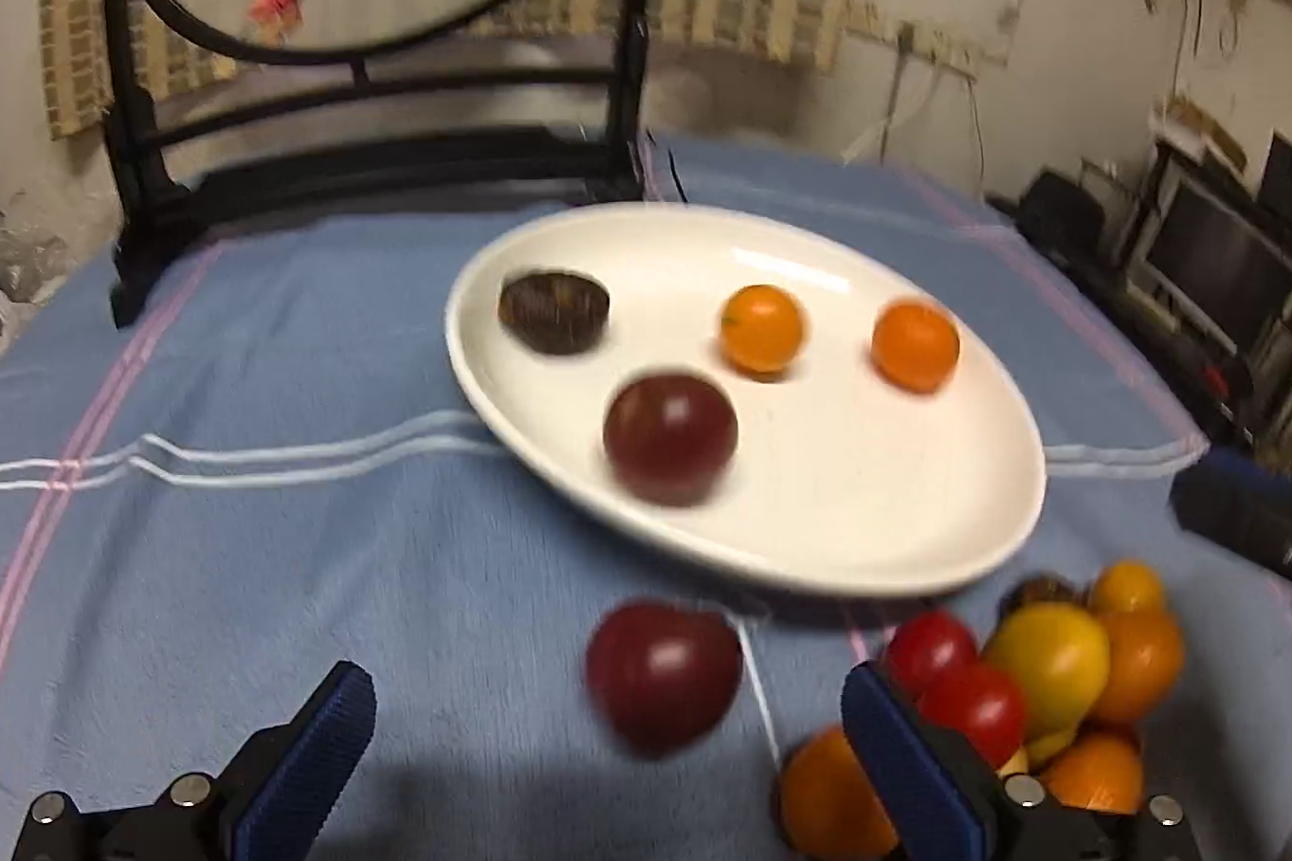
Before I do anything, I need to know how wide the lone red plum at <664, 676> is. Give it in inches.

1.4

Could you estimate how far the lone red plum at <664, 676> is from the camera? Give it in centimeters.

12.4

